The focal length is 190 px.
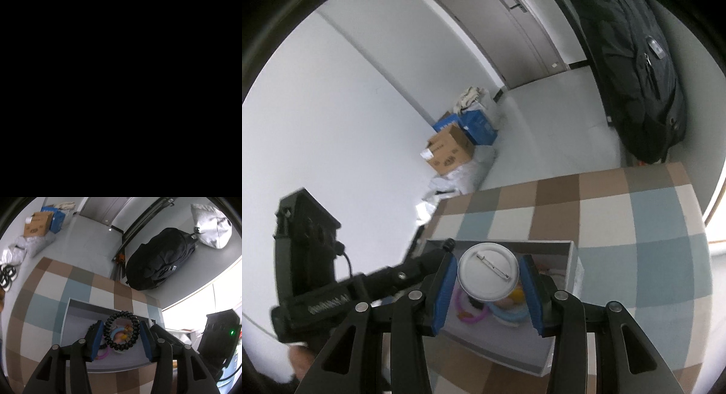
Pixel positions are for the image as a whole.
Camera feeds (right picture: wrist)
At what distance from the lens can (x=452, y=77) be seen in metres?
1.427

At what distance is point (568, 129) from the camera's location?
3.196 feet

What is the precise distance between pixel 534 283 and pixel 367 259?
1050mm

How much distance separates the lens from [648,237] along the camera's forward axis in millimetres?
131

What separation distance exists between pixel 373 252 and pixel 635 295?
109.8 cm

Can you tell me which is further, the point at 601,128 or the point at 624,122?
the point at 601,128

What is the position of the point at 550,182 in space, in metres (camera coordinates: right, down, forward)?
(0.087, -0.039, 0.251)

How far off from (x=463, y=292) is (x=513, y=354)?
0.337 ft

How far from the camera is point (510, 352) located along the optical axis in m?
0.145

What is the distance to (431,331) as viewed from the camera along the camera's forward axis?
0.061 m

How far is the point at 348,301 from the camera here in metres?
0.070

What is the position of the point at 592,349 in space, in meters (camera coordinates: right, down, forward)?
(0.088, 0.118, 0.108)

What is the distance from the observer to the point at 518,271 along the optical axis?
0.118 meters

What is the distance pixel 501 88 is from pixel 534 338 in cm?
262.7

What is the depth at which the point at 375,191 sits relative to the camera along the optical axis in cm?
91.0

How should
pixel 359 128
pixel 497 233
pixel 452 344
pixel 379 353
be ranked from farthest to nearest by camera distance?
pixel 359 128, pixel 497 233, pixel 452 344, pixel 379 353

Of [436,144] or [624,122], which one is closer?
[624,122]
